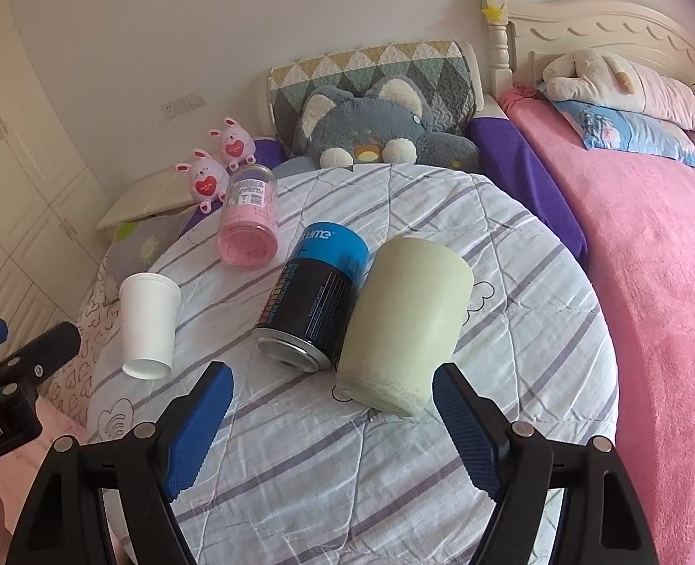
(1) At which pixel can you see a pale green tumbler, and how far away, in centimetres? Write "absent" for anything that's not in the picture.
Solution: (406, 324), 18.3cm
